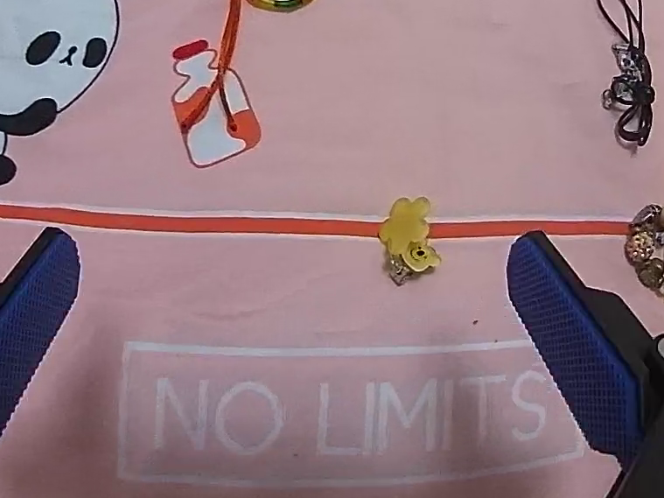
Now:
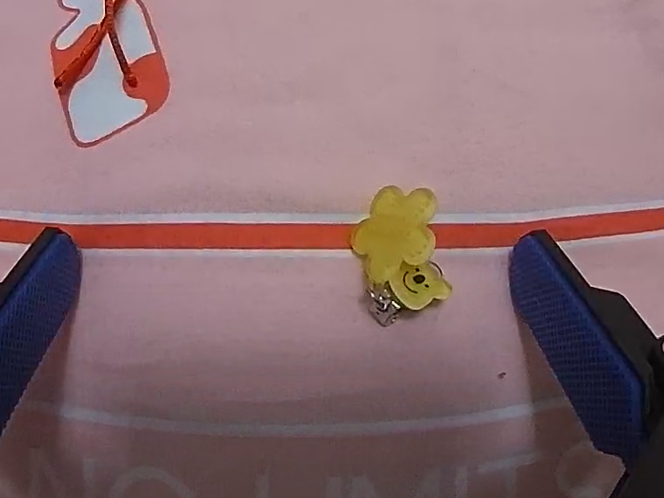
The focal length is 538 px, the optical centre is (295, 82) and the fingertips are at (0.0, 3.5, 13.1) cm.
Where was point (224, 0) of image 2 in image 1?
[294, 76]
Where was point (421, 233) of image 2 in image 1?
[422, 224]
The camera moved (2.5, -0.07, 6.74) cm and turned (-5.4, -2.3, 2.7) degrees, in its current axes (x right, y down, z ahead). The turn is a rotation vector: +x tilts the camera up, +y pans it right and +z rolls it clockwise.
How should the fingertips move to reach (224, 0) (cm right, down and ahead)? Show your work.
Match in image 1: (294, 76)
Lens distortion: small
Without the rotation = (294, 76) rotated by (5.4, 2.3, -2.7) degrees = (314, 25)
Disparity in x = 314 − 224 = 90 px
Pixels from centre = 314 − 295 = 19 px
Depth = (focal length × move right − pixels from centre × move ahead) ÷ disparity = (538 × 2.5 − 19 × 6.74) ÷ 90 = (1345 − 128.06) ÷ 90 = 1216.94 ÷ 90 = 13.5 cm
Right of the camera = (x − centre x) × depth ÷ focal length = (224 − 295) × 13.5 ÷ 538 = -1.8 cm
Down from the camera = (y − centre y) × depth ÷ focal length = (0 − 82) × 13.5 ÷ 538 = -2.1 cm
From the fingertips = (right, down, depth) − fingertips = (-1.8, -2.1, 13.5) − (0.0, 3.5, 13.1) = (-1.8, -5.6, 0.4) cm
Is that point where the fingertips would close? no
